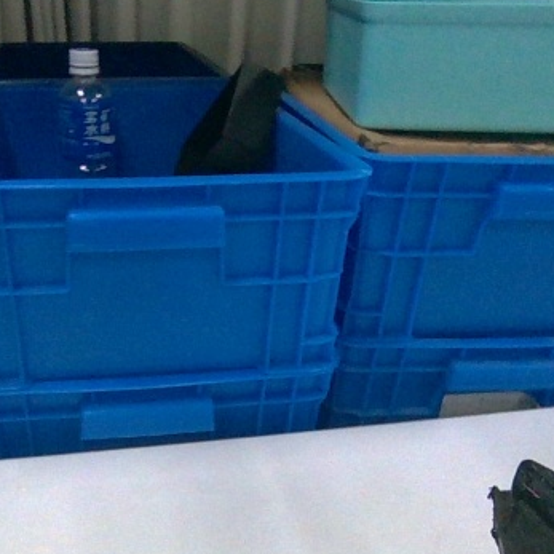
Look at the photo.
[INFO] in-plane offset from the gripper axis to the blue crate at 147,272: Left: 3.0 centimetres, then down: 11.3 centimetres
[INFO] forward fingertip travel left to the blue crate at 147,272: 34.1 centimetres
